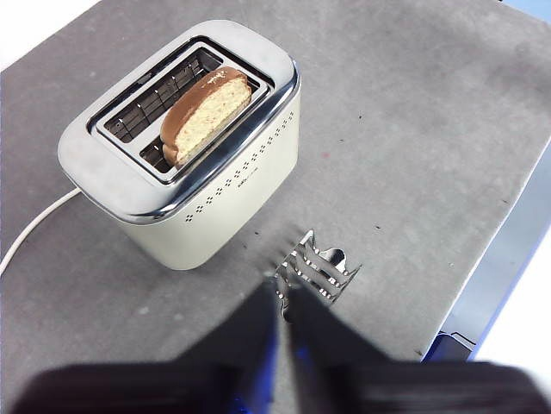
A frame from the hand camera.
<question>If the toaster must end up exactly halfway across the photo, which way does it travel, right or left?</question>
<answer>Right.</answer>
<question>Splitting the image down the middle, would the right piece hold more or less of the toaster than the left piece?</question>
<answer>Less.</answer>
